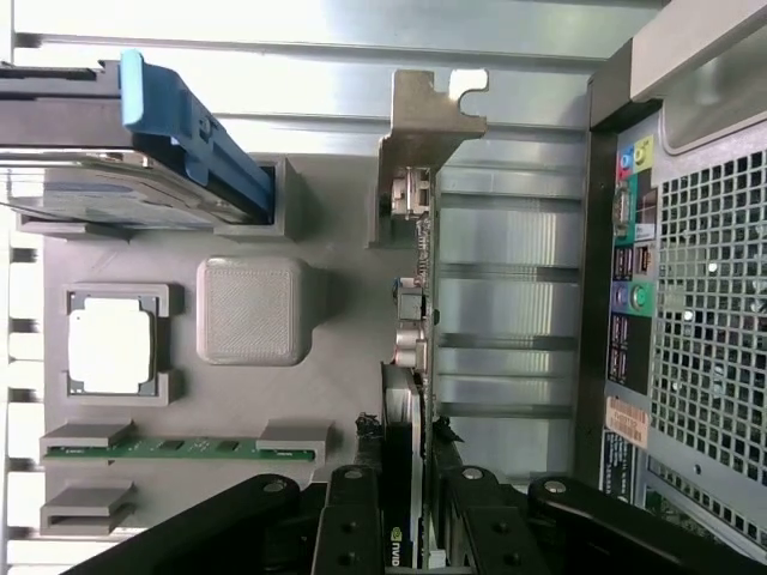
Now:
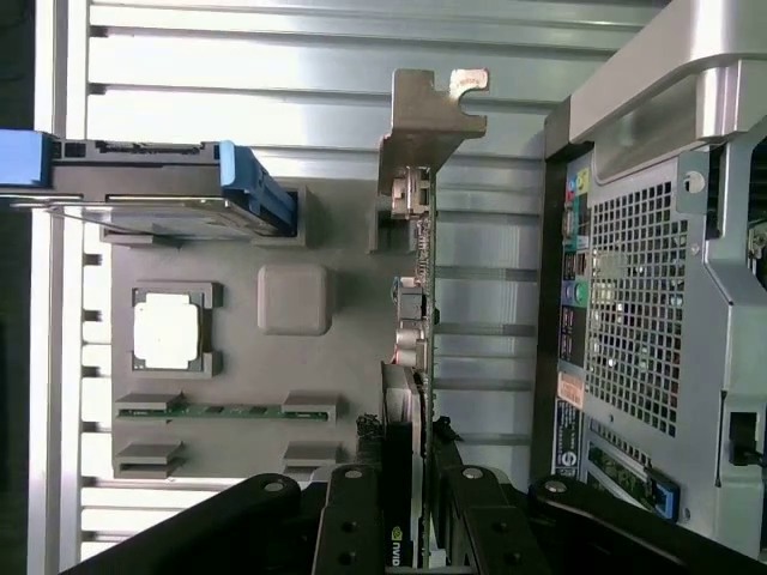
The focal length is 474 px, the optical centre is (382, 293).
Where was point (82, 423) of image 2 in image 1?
[9, 460]
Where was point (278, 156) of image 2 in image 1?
[255, 126]
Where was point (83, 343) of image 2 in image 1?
[10, 359]
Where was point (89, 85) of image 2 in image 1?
[15, 36]
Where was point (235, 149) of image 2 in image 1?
[144, 66]
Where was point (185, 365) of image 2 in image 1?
[134, 389]
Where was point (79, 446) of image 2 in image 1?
[6, 488]
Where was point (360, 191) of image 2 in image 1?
[356, 170]
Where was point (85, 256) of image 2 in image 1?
[13, 251]
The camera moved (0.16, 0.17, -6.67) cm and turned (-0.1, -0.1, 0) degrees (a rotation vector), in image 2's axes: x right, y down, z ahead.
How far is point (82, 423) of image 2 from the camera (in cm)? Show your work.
Match in image 1: (9, 460)
Lens distortion: small
Corrected for the turn = (9, 460) rotated by (0.1, 0.1, 0) degrees = (11, 459)
Parallax in x = 11 - 82 = -71 px
Pixels from centre = 11 - 382 = -371 px
Depth = (focal length * move right - pixels from centre * move ahead) / parallax = (474 * 0.16 - (-371) * (-6.67)) / (-71) = (75.84 - 2474.57) / (-71) = -2398.73 / (-71) = 33.8 cm
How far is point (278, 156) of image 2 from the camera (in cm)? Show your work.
Match in image 1: (255, 126)
Lens distortion: small
Corrected for the turn = (255, 126) rotated by (0.1, 0.1, 0) degrees = (256, 125)
Parallax in y = 125 - 156 = -31 px
Pixels from centre = 125 - 293 = -168 px
Depth = (focal length * move down - pixels from centre * move ahead) / parallax = (474 * 0.17 - (-168) * (-6.67)) / (-31) = (80.58 - 1120.56) / (-31) = -1039.98 / (-31) = 33.5 cm
